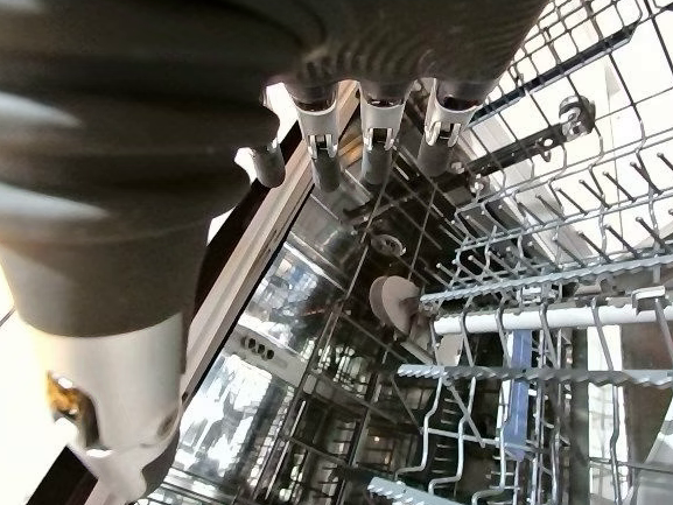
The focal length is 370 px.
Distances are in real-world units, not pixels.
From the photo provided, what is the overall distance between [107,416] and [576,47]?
471 millimetres

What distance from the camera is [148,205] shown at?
0.160ft

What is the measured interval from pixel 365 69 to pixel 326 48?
15 mm

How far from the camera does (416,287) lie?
1.403ft

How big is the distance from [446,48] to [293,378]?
284mm

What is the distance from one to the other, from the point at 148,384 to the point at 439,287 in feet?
1.343

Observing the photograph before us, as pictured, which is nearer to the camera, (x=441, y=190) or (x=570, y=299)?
(x=570, y=299)

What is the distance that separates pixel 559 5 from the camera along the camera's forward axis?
357 mm

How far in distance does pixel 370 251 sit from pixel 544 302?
17.8cm

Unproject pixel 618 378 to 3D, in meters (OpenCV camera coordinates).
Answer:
(0.156, 0.070, 0.205)

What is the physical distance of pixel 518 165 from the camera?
52.0 cm

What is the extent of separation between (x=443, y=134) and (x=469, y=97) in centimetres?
2.9

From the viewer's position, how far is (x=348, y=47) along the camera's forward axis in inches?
2.90

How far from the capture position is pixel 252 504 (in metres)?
0.263

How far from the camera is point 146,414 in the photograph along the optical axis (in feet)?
0.220

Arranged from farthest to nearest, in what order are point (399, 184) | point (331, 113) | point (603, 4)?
point (399, 184) → point (603, 4) → point (331, 113)

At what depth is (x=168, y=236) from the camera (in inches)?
2.09

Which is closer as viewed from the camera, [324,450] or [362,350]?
[324,450]

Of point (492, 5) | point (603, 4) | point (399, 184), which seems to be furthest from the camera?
point (399, 184)

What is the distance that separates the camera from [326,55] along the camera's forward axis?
7.5cm

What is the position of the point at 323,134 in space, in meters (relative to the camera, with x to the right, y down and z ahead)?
(-0.006, -0.049, 0.159)

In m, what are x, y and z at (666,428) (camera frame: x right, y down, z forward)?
(0.218, 0.117, 0.242)

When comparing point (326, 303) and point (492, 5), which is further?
point (326, 303)
